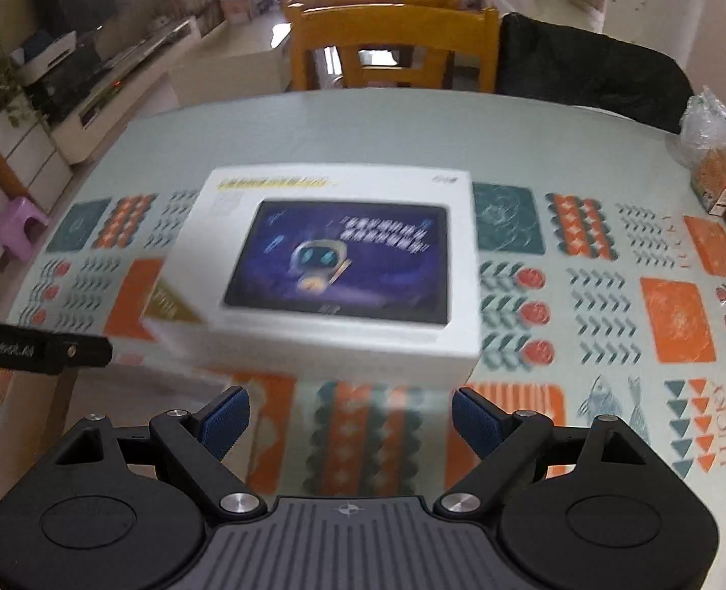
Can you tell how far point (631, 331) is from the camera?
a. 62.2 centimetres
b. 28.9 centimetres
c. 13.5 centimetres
b
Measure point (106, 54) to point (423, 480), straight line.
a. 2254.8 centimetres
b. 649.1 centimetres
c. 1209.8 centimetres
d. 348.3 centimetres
d
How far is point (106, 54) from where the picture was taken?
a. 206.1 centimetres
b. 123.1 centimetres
a
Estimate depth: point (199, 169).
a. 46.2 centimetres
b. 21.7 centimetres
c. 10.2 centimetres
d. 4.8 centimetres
a
